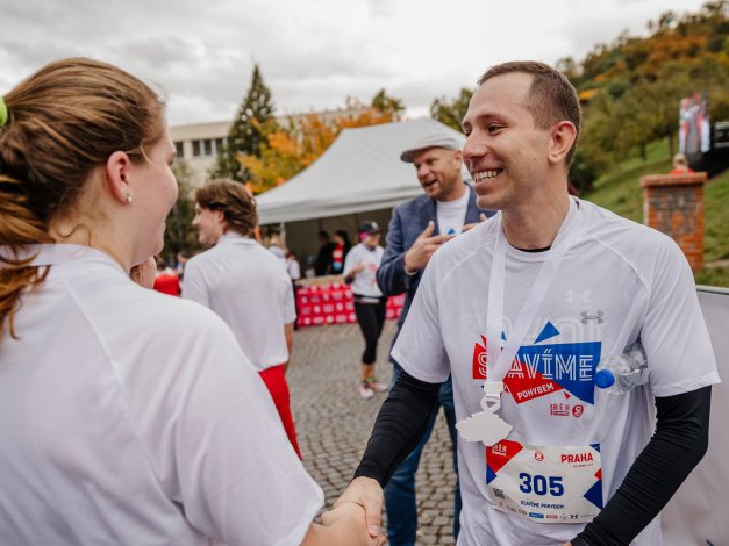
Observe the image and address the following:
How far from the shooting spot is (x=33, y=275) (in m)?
0.98

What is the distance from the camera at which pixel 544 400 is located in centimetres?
162

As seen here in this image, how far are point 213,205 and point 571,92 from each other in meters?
2.61

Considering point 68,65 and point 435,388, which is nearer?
point 68,65

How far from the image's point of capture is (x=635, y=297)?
159cm

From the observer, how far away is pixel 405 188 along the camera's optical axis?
11.5m

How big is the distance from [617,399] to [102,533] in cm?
127

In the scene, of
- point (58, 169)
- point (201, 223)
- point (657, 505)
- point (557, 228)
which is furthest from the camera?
point (201, 223)

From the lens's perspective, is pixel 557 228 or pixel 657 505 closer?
pixel 657 505

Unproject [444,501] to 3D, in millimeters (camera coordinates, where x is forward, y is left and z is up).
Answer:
(4102, -542, -1550)

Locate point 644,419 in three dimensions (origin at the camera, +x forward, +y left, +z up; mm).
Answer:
(1683, -769, -404)

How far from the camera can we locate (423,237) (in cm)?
296

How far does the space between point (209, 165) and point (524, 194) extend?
6453 centimetres

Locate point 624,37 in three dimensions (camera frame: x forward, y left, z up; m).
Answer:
(50.42, -21.43, 19.41)

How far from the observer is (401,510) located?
307cm

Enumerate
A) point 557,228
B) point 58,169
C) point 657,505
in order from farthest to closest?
point 557,228 → point 657,505 → point 58,169

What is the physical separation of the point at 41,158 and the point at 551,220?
1348mm

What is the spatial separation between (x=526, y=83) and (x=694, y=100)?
1429 centimetres

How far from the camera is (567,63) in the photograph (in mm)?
52803

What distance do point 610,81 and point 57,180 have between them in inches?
1687

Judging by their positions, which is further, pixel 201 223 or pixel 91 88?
pixel 201 223

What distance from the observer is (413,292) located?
3323 millimetres

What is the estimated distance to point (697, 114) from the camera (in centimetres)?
1383
